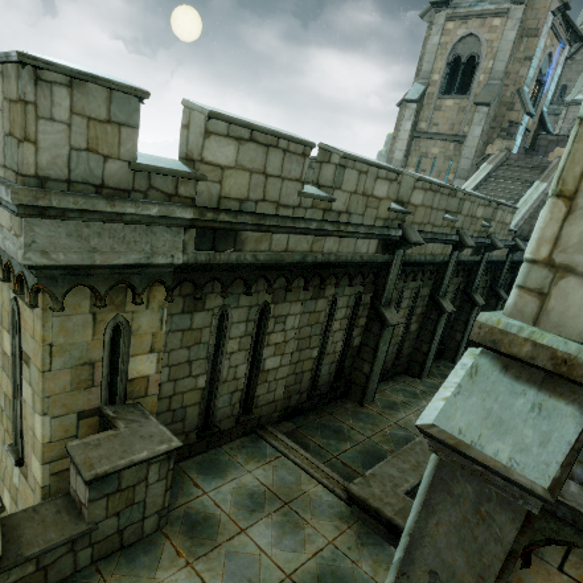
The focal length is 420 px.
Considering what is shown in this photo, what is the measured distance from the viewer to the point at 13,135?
4533mm

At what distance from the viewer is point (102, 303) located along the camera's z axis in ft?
18.4

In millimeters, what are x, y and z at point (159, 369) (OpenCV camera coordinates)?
(-2136, 1272, 6725)

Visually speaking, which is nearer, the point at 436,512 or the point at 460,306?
the point at 436,512

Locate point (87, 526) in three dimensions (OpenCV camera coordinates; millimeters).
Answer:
(-2575, 2977, 5094)

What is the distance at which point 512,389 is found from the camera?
2.11m

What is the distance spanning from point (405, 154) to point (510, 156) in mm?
5974

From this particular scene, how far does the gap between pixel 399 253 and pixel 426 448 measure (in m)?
4.67

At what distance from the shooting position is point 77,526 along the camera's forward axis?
5.05 meters

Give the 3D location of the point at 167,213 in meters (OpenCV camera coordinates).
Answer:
(-1.62, -0.99, 5.58)

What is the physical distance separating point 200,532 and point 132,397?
7.61 feet

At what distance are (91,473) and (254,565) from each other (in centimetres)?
272

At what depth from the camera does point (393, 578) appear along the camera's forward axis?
2.85 metres

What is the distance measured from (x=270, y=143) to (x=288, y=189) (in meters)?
0.85

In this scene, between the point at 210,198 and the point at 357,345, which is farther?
the point at 357,345

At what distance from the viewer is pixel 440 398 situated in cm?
221

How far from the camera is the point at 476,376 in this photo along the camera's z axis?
2.21m

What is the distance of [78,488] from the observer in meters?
5.19

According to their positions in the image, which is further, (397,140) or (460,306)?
(397,140)

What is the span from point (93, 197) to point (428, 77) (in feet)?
82.8

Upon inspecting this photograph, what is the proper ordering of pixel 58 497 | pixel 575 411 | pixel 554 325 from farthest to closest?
pixel 58 497, pixel 554 325, pixel 575 411

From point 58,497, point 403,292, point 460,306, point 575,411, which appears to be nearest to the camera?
point 575,411

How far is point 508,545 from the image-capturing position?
2.33m
